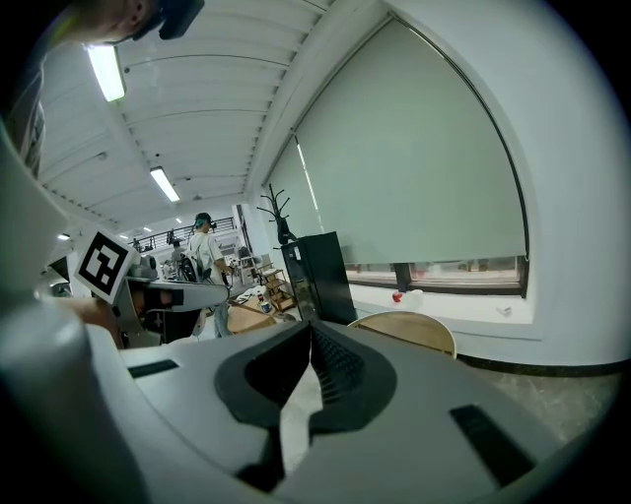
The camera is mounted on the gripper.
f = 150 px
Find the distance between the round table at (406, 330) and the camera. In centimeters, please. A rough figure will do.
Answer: 78 centimeters
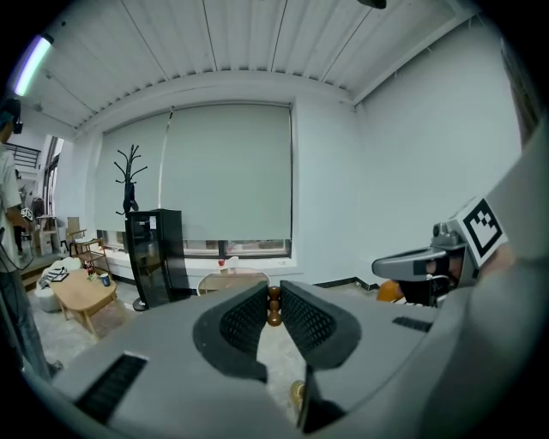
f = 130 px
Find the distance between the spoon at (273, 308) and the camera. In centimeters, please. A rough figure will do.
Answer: 10 centimeters
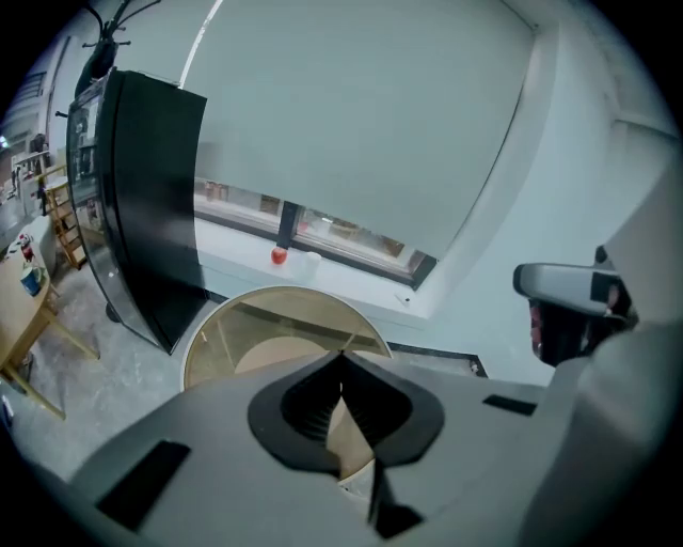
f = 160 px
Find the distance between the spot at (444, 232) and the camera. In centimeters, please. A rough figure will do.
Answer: 78 centimeters
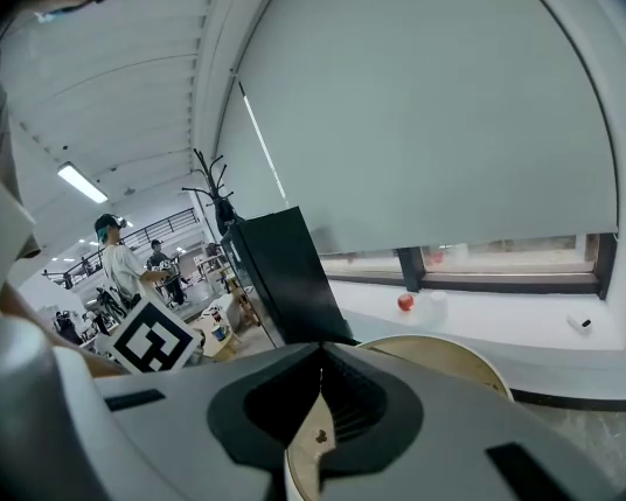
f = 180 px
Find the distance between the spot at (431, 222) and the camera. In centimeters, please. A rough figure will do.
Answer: 62 centimeters
